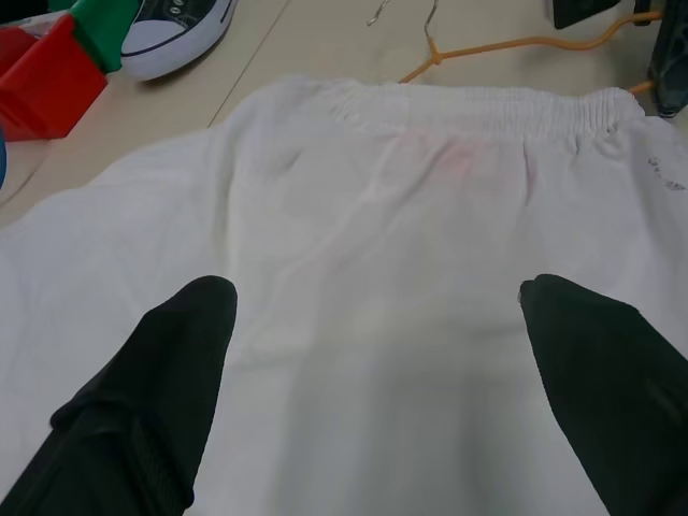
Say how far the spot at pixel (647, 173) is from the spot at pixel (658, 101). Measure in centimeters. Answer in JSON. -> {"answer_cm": 5}
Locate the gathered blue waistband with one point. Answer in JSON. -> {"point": null}
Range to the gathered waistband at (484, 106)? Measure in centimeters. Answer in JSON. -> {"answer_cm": 28}
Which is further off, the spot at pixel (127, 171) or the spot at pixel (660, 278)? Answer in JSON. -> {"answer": "spot at pixel (127, 171)"}
